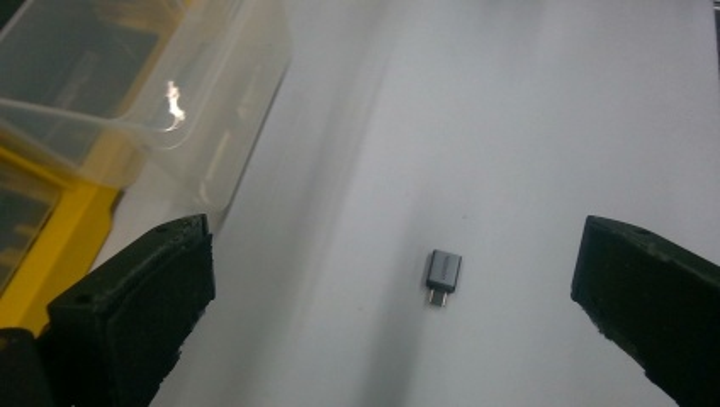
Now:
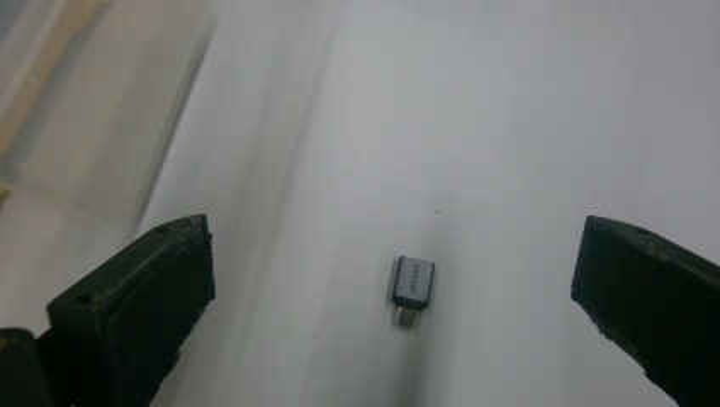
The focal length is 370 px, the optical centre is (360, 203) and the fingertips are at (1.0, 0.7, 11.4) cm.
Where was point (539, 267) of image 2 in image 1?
[549, 266]
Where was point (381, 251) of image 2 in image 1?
[418, 245]
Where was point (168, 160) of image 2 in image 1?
[250, 165]
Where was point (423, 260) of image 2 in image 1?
[453, 253]
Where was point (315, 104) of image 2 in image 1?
[368, 126]
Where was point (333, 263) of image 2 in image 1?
[379, 252]
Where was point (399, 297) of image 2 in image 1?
[432, 281]
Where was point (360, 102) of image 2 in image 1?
[405, 126]
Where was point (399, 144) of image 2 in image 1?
[436, 161]
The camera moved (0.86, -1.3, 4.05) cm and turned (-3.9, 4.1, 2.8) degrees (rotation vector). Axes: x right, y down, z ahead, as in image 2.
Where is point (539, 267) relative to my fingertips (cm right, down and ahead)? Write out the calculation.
Same point in image 1: (549, 266)
Lens distortion: small
Without the rotation = (549, 266) rotated by (3.9, -4.1, -2.8) degrees = (517, 230)
Shift in y = 230 - 267 = -37 px
Pixels from centre = 230 - 203 = 27 px
Depth = (focal length * move down - pixels from centre * move ahead) / shift = (370 * (-1.3) - 27 * 4.05) / (-37) = (-481 - 109.35) / (-37) = -590.35 / (-37) = 16.0 cm
Right of the camera = (x - centre x) * depth / focal length = (539 - 360) * 16.0 / 370 = 7.7 cm
Down from the camera = (y - centre y) * depth / focal length = (267 - 203) * 16.0 / 370 = 2.8 cm
From the fingertips = (right, down, depth) - fingertips = (7.7, 2.8, 16.0) - (1.0, 0.7, 11.4) = (6.7, 2.1, 4.6) cm
If I closed now, would that point be between the fingertips? no
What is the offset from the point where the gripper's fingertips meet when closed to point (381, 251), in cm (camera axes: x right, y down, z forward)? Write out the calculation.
Same point in image 1: (418, 245)
Lens distortion: small
Without the rotation = (418, 245) rotated by (3.9, -4.1, -2.8) degrees = (392, 217)
Shift in y = 217 - 251 = -34 px
Pixels from centre = 217 - 203 = 14 px
Depth = (focal length * move down - pixels from centre * move ahead) / shift = (370 * (-1.3) - 14 * 4.05) / (-34) = (-481 - 56.7) / (-34) = -537.7 / (-34) = 15.8 cm
Right of the camera = (x - centre x) * depth / focal length = (381 - 360) * 15.8 / 370 = 0.9 cm
Down from the camera = (y - centre y) * depth / focal length = (251 - 203) * 15.8 / 370 = 2.0 cm
From the fingertips = (right, down, depth) - fingertips = (0.9, 2.0, 15.8) - (1.0, 0.7, 11.4) = (-0.1, 1.3, 4.4) cm
If I closed now, would that point be between the fingertips? no
